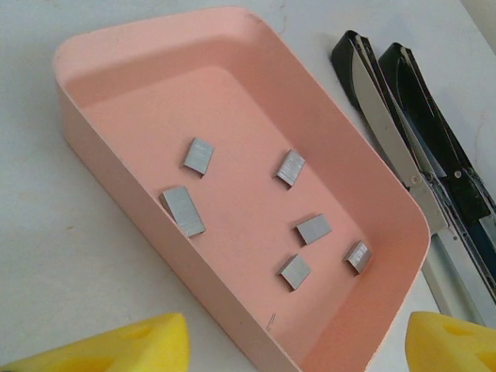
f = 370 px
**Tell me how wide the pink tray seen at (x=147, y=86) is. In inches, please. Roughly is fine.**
The pink tray seen at (x=147, y=86): about 7in.

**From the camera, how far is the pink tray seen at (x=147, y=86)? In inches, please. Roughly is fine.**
8in.

